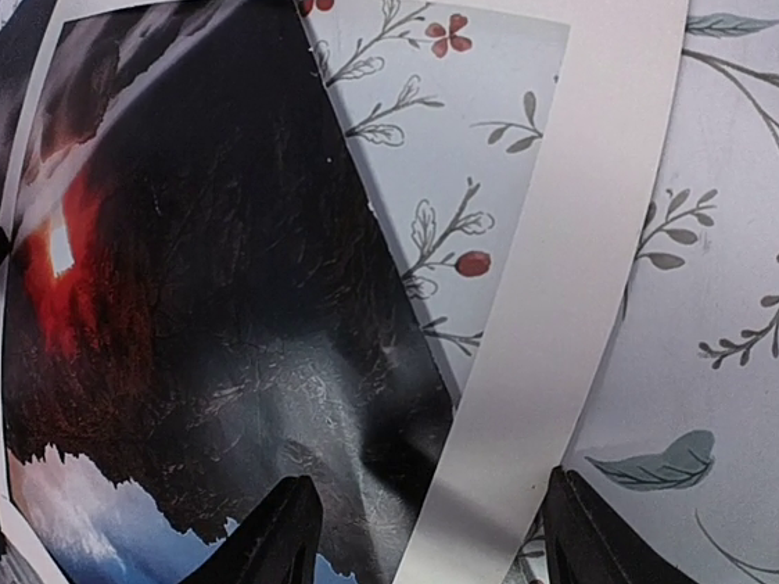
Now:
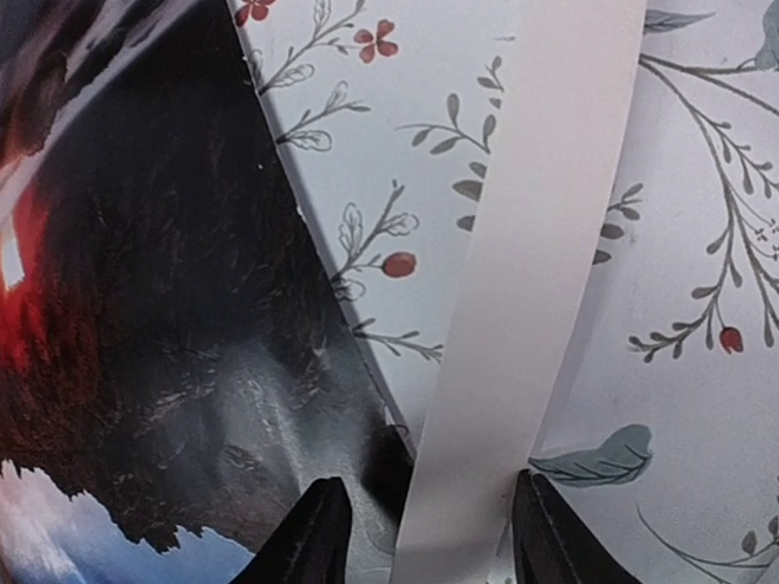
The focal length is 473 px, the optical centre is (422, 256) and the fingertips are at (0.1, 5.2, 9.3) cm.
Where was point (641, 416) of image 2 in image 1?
[706, 422]
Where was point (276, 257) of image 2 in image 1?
[345, 252]
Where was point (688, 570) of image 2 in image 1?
[739, 576]
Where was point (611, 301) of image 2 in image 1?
[683, 307]
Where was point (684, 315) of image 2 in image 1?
[752, 323]
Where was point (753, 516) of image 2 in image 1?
out of view
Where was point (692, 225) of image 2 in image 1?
[763, 233]
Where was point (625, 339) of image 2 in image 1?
[695, 344]
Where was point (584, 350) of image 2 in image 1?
[655, 354]
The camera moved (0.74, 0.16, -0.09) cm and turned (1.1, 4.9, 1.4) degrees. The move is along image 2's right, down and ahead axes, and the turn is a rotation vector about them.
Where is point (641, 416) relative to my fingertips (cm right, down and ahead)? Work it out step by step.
Same point in image 1: (706, 422)
Lens distortion: too large to triangulate
Estimated depth ≈ 8.9 cm
Right of the camera ≈ 4.6 cm
Down from the camera ≈ 3.4 cm
From the fingertips = (right, down, depth) − fingertips = (4.6, 3.4, 8.9) − (0.1, 5.2, 9.3) = (4.5, -1.8, -0.4) cm
Would closing now pinch that exact spot? maybe
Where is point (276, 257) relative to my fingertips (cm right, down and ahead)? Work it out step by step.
Same point in image 1: (345, 252)
Lens distortion: too large to triangulate
Estimated depth ≈ 11.2 cm
Right of the camera = (x − centre x) × depth ÷ focal length = (276 − 422) × 11.2 ÷ 473 = -3.5 cm
Down from the camera = (y − centre y) × depth ÷ focal length = (257 − 256) × 11.2 ÷ 473 = 0.0 cm
From the fingertips = (right, down, depth) − fingertips = (-3.5, 0.0, 11.2) − (0.1, 5.2, 9.3) = (-3.6, -5.2, 1.9) cm
Would closing now pinch that exact spot? no
